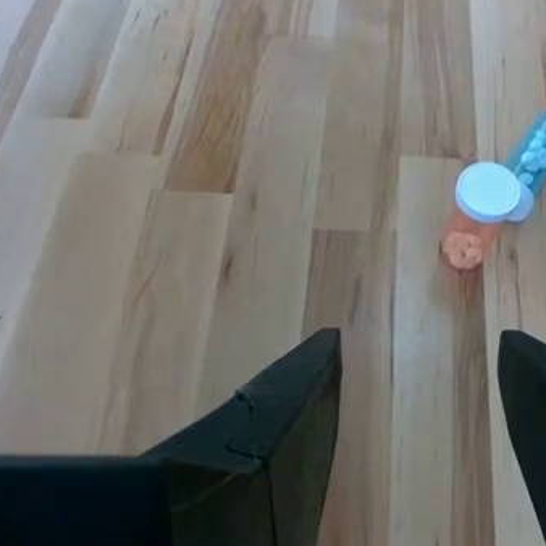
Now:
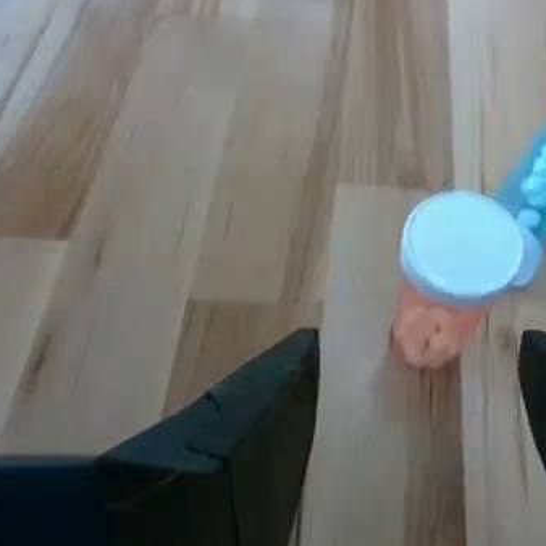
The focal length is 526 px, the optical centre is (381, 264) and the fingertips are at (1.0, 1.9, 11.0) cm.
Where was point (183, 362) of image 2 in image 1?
[314, 270]
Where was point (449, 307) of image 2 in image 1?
[476, 233]
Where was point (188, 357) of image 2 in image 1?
[317, 267]
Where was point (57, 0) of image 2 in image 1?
[194, 25]
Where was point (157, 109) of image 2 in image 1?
[275, 106]
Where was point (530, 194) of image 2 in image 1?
[527, 163]
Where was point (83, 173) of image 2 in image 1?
[233, 150]
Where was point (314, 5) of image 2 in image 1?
[374, 28]
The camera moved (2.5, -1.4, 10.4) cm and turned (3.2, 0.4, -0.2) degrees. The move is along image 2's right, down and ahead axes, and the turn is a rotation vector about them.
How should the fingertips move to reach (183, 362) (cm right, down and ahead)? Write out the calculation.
Same point in image 1: (314, 270)
Lens distortion: small
With the camera's turn undone = (314, 270) rotated by (-3.2, -0.4, 0.2) degrees = (310, 299)
Parallax in x = 310 - 183 = 127 px
Pixels from centre = 310 - 381 = -71 px
Depth = (focal length * move right - pixels from centre * move ahead) / parallax = (526 * 2.5 - (-71) * 10.4) / 127 = (1315 - (-738.4)) / 127 = 2053.4 / 127 = 16.2 cm
Right of the camera = (x - centre x) * depth / focal length = (183 - 381) * 16.2 / 526 = -6.1 cm
Down from the camera = (y - centre y) * depth / focal length = (362 - 264) * 16.2 / 526 = 3.0 cm
Offset = (right, down, depth) - fingertips = (-6.1, 3.0, 16.2) - (1.0, 1.9, 11.0) = (-7.1, 1.1, 5.2) cm
Would the fingertips close on that exact spot? no
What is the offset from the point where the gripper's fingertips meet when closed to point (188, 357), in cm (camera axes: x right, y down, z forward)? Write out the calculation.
Same point in image 1: (317, 267)
Lens distortion: small
With the camera's turn undone = (317, 267) rotated by (-3.2, -0.4, 0.2) degrees = (313, 296)
Parallax in x = 313 - 188 = 125 px
Pixels from centre = 313 - 381 = -68 px
Depth = (focal length * move right - pixels from centre * move ahead) / parallax = (526 * 2.5 - (-68) * 10.4) / 125 = (1315 - (-707.2)) / 125 = 2022.2 / 125 = 16.2 cm
Right of the camera = (x - centre x) * depth / focal length = (188 - 381) * 16.2 / 526 = -5.9 cm
Down from the camera = (y - centre y) * depth / focal length = (357 - 264) * 16.2 / 526 = 2.9 cm
Offset = (right, down, depth) - fingertips = (-5.9, 2.9, 16.2) - (1.0, 1.9, 11.0) = (-6.9, 1.0, 5.2) cm
Would the fingertips close on that exact spot? no
